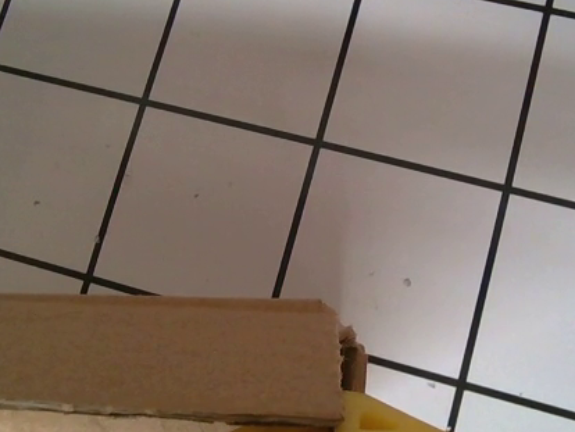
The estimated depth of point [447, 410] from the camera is 26.0 cm.
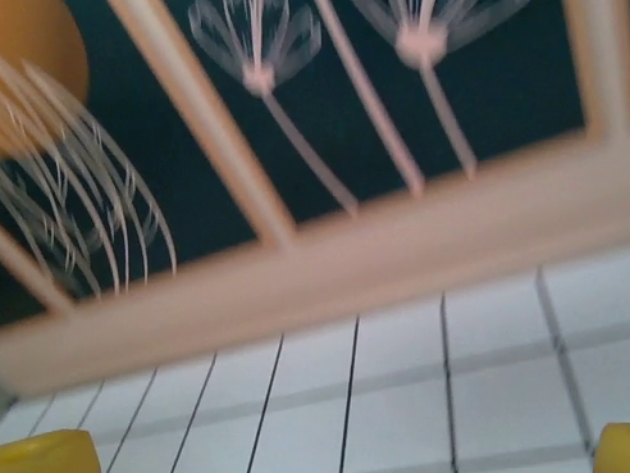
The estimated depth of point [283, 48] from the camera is 45.9 cm.
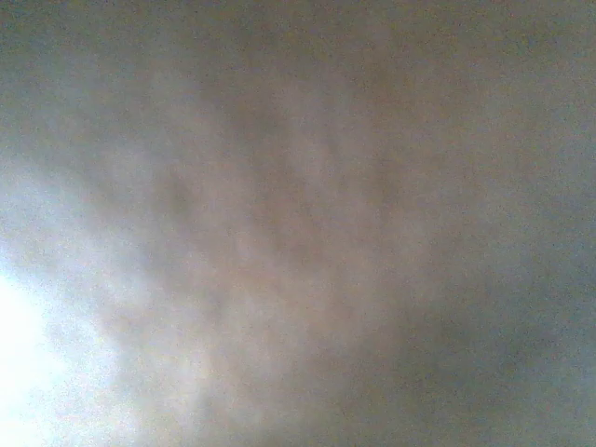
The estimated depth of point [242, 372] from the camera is 2.9 cm.
